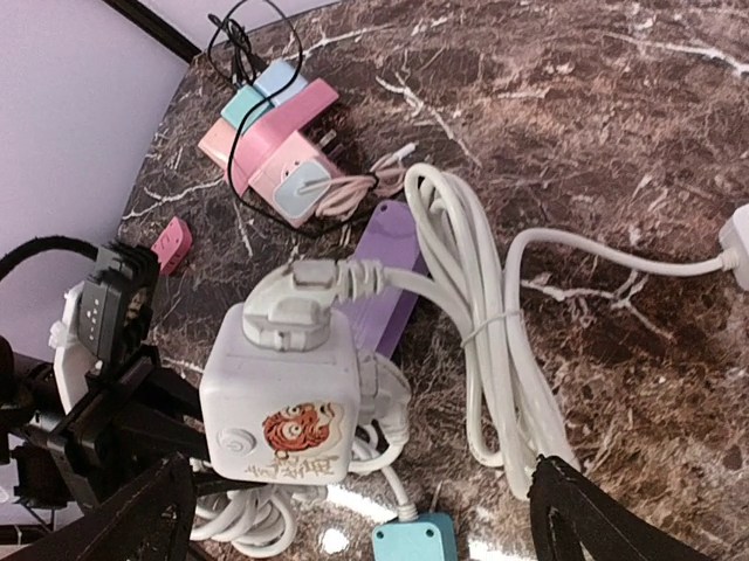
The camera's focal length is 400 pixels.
Can you tell me whether the white plug seen at x=307, y=306 is more than 0.1 meters from the gripper's fingertips in a straight line? (Y/N)
=> N
Estimate from the photo: is the white socket cube seen at x=281, y=397 within 0.12 meters of the gripper's fingertips in a straight line? (Y/N)
=> Y
